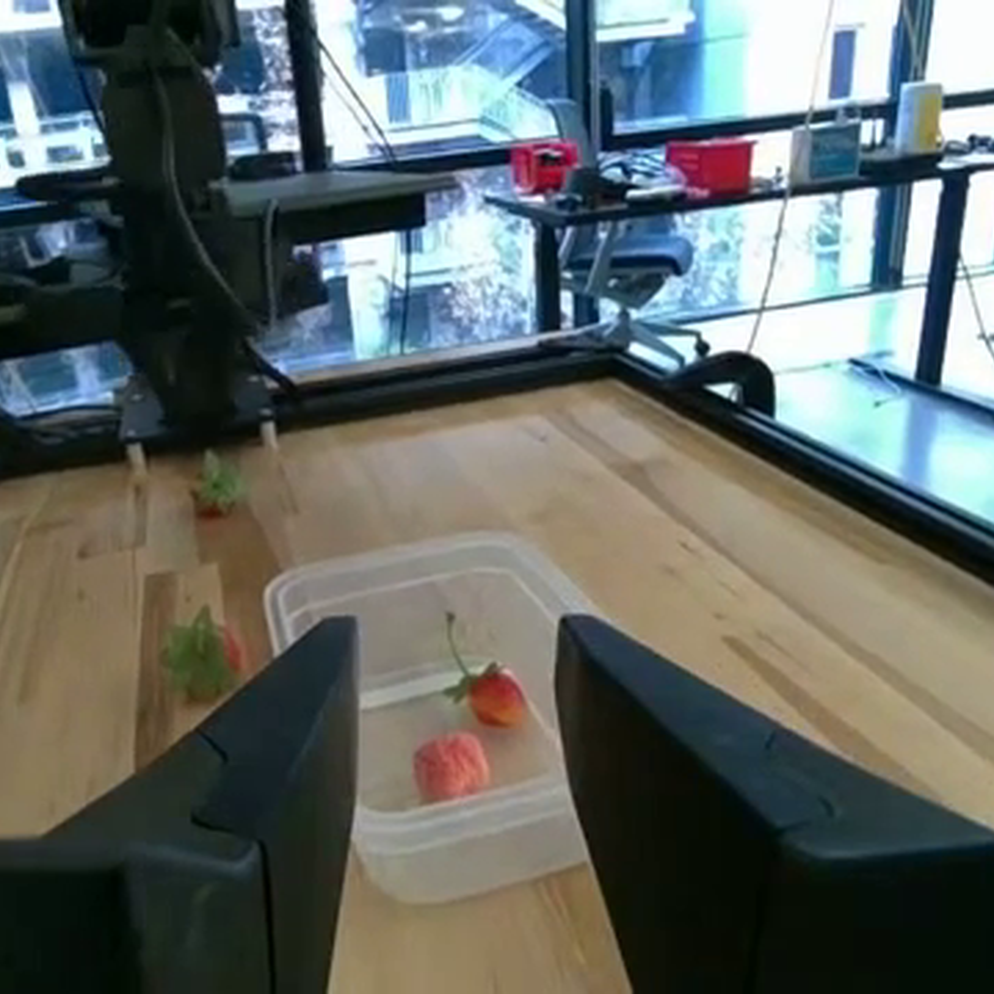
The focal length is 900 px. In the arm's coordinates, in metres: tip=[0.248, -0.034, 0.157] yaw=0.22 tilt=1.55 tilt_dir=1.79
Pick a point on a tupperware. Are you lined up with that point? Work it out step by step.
Tupperware: at (454, 724)
Going straight down, the gripper lands: below the picture
Offset right in the picture ≈ 0.004 m
Offset up in the picture ≈ 0.230 m
Picture right, in the arm's axes = (cos(yaw), sin(yaw)) = (cos(0.22), sin(0.22)) = (0.976, 0.218)
Picture up, in the arm's axes = (-sin(yaw), cos(yaw)) = (-0.218, 0.976)
Move = offset right × picture right + offset up × picture up = 0.004 × (0.976, 0.218) + 0.230 × (-0.218, 0.976) = (-0.046, 0.225) m
Target = tip + move = (0.248, -0.034) + (-0.046, 0.225) = (0.202, 0.191) m
Distance to move = √((-0.046)² + 0.225²) = 0.230 m
Lined up (within 0.02 m)? 0.230 ≥ 0.02, so no
